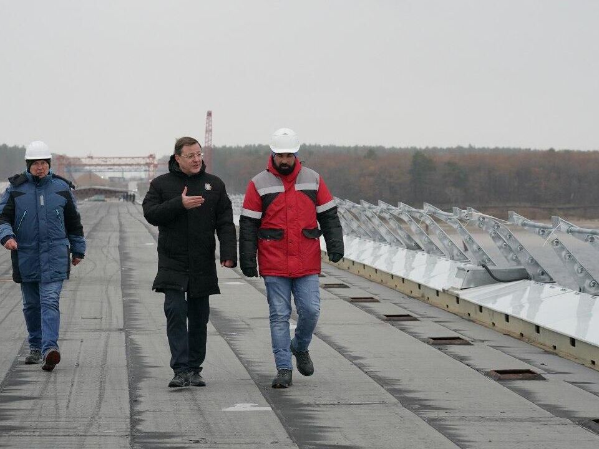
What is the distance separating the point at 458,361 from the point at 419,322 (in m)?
3.50

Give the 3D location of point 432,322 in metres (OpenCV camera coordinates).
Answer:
(1.78, 1.31, 14.09)

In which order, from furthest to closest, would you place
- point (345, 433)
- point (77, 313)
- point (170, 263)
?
point (77, 313) → point (170, 263) → point (345, 433)

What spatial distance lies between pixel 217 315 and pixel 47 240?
4995mm

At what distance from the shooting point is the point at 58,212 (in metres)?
9.84

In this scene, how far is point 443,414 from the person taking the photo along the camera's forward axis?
7893mm

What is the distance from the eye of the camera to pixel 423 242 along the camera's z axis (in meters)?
20.4

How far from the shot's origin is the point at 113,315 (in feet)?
46.8

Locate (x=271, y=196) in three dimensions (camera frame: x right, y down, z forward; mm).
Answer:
(-235, -240, 8885)

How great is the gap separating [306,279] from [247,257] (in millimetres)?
563

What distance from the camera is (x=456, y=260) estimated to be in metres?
18.1

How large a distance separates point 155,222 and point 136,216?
2656 inches

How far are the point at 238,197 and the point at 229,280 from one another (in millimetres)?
38447

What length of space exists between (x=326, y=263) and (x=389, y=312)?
1136 centimetres

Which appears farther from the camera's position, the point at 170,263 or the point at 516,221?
the point at 516,221

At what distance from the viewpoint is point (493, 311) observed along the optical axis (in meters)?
13.6

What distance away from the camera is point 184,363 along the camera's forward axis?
884 cm

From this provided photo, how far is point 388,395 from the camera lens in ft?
28.3

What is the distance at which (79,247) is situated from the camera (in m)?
10.1

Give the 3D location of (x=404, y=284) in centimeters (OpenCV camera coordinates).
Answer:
(189, 108, 1892)

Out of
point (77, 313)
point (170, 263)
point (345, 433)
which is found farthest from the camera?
point (77, 313)

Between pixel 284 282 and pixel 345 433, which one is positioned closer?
pixel 345 433
